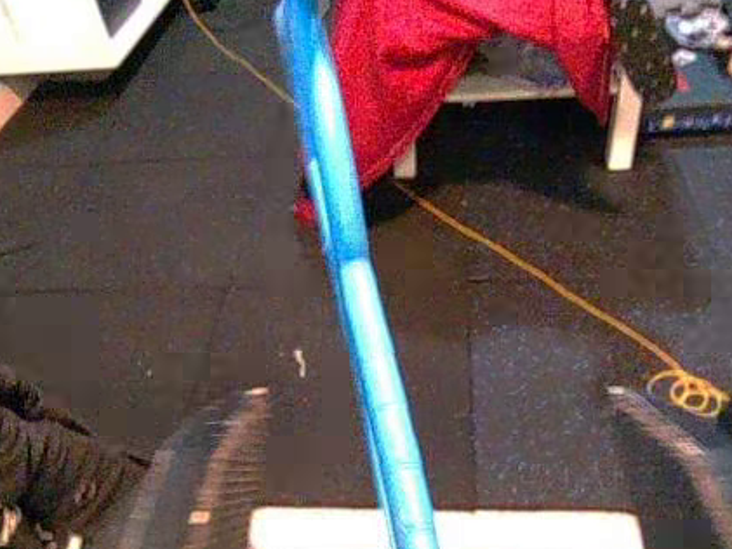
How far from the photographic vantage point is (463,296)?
1239mm

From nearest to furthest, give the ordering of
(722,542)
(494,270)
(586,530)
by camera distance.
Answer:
(722,542)
(586,530)
(494,270)

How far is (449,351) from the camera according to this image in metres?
1.154

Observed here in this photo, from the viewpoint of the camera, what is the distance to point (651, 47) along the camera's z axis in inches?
40.42

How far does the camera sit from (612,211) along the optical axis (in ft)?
4.447

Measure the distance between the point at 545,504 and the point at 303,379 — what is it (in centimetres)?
42.6

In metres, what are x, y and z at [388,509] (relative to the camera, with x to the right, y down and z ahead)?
(0.004, 0.043, 0.126)

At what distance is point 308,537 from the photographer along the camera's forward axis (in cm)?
95.5

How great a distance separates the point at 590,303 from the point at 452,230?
11.99 inches

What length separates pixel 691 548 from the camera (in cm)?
7.8

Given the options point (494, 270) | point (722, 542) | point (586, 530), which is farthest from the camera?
point (494, 270)

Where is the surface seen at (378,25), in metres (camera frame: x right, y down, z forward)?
(0.019, -0.405, 1.172)

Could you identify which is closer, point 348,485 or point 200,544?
point 200,544

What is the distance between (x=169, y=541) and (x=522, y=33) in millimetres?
1160

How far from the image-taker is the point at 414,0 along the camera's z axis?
3.799ft

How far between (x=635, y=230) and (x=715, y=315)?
0.767ft

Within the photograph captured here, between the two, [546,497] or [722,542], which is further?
[546,497]

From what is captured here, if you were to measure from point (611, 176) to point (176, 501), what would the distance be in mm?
1465

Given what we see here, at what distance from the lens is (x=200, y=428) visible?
0.091 metres

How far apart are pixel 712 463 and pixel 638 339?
112.0 cm

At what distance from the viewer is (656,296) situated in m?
1.188

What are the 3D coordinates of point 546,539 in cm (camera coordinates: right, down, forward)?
(24.0, 35.3, 91.4)

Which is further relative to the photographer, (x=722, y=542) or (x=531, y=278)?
(x=531, y=278)
